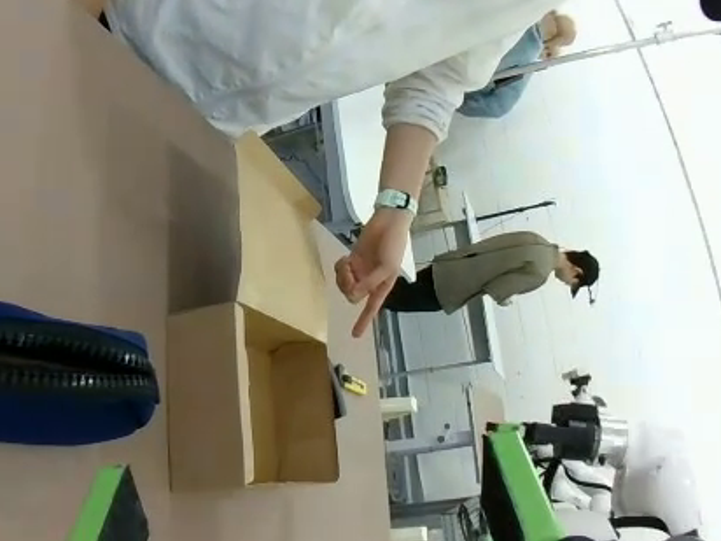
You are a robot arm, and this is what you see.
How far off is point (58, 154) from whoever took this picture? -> 0.512 m
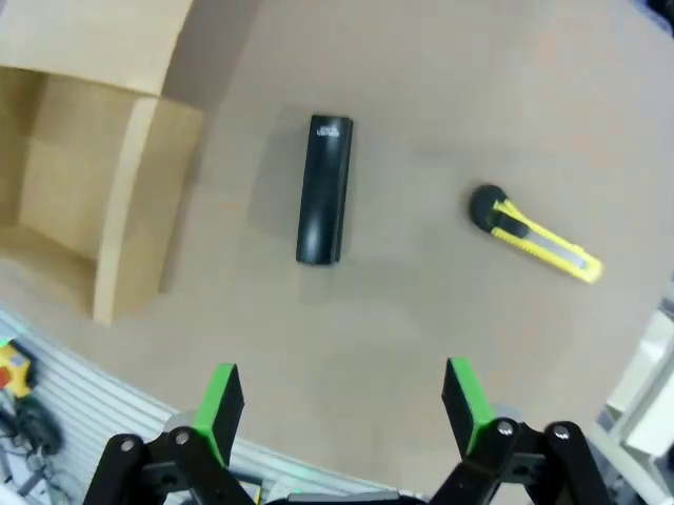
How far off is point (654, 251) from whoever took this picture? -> 0.297 m
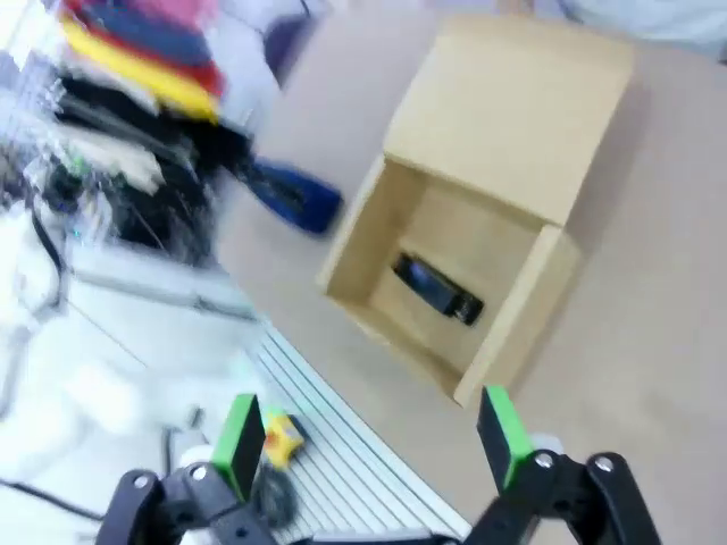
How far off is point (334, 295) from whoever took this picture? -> 0.505 m
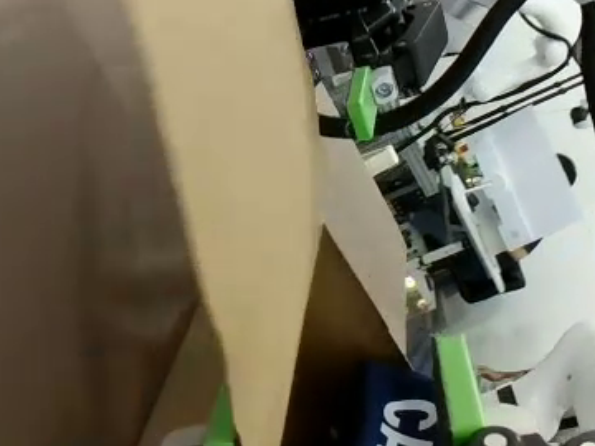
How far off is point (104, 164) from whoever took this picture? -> 0.325 m
